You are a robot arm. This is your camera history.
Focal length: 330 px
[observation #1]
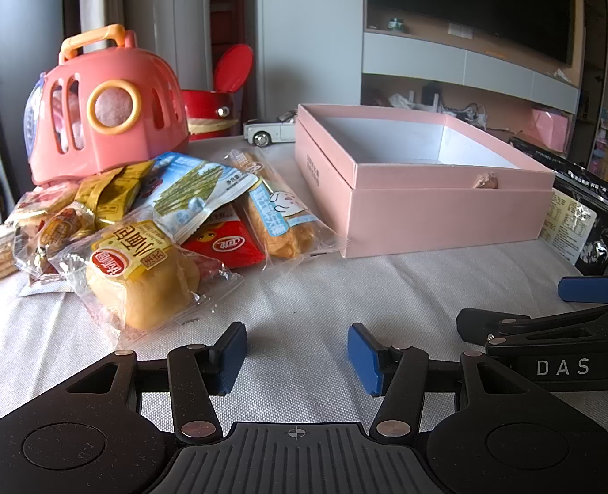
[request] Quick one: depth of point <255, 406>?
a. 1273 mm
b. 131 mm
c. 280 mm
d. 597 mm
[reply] b.
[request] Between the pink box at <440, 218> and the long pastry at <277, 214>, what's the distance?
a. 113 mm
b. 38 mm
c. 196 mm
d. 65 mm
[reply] a.
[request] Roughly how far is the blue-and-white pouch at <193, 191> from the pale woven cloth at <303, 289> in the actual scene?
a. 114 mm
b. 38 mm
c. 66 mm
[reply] a.
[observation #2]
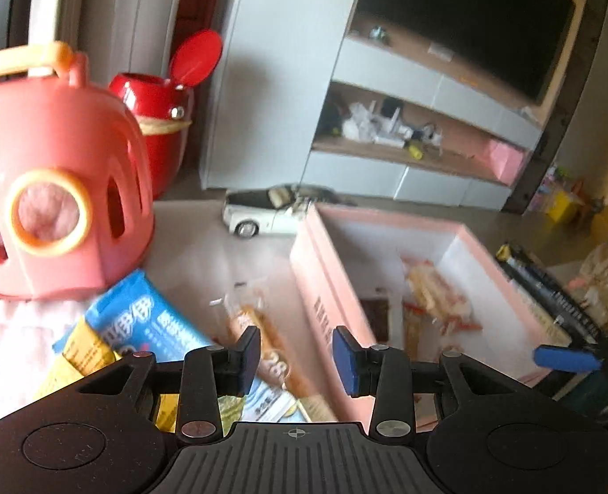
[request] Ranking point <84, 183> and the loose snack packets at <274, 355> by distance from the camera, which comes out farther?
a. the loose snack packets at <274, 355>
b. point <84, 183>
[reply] a.
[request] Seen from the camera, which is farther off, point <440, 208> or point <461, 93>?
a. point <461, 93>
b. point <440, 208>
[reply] b.
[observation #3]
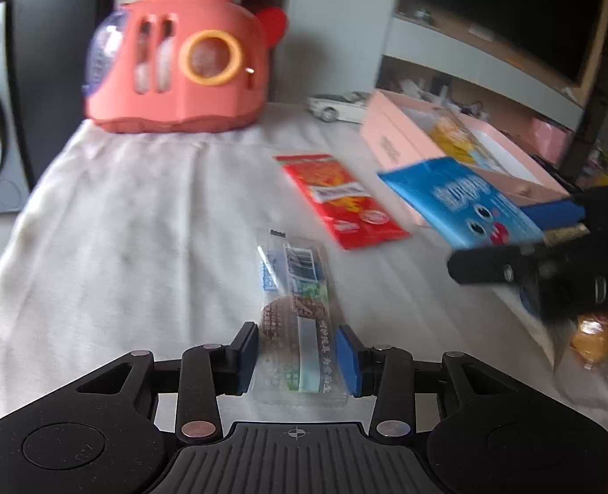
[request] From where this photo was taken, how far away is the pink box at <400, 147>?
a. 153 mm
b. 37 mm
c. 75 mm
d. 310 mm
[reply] d.
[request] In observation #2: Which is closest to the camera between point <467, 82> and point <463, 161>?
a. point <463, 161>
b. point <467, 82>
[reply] b.
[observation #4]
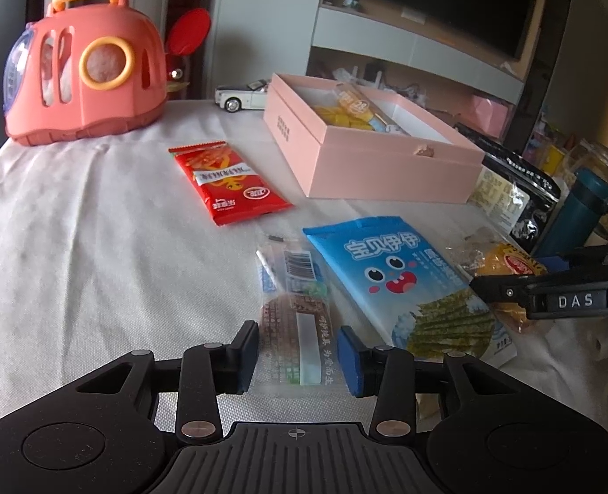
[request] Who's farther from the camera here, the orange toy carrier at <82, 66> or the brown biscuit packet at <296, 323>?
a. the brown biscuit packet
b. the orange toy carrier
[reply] b.
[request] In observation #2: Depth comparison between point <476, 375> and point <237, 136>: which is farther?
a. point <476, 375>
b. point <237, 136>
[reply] b.
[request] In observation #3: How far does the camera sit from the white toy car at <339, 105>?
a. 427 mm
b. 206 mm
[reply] a.
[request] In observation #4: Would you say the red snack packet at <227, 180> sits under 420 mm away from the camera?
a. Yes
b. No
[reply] a.
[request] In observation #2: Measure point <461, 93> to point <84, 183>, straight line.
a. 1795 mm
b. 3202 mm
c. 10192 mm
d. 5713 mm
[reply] a.
